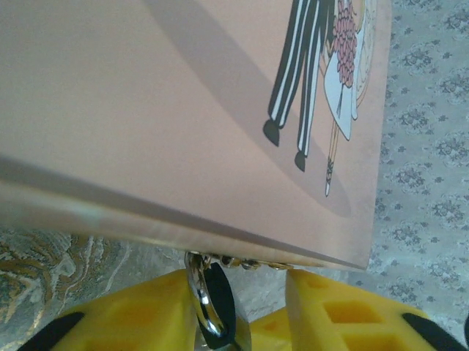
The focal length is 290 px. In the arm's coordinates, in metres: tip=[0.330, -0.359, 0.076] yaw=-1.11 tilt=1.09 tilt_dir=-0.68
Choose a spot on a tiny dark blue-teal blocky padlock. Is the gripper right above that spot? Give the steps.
Tiny dark blue-teal blocky padlock: at (218, 311)
Spot straight below the gripper: (121, 252)
Gap right in the picture ~ -0.011 m (measured in the arm's xy plane; from this camera angle, the point appears right of the landing spot)
Gap up in the picture ~ -0.005 m
Picture right, in the arm's axes = (cos(yaw), sin(yaw)) = (cos(-1.11), sin(-1.11)) = (0.445, -0.896)
Picture up, in the arm's axes = (-sin(yaw), cos(yaw)) = (0.896, 0.445)
Move = gap right * picture right + gap up * picture up = -0.011 * (0.445, -0.896) + (-0.005) * (0.896, 0.445) = (-0.009, 0.008) m
Target = tip + move = (0.330, -0.359) + (-0.009, 0.008) = (0.321, -0.351) m
Length of the move = sqrt((-0.009)**2 + 0.008**2) = 0.012 m
Lined up (within 0.02 m)? 0.012 < 0.02, so yes
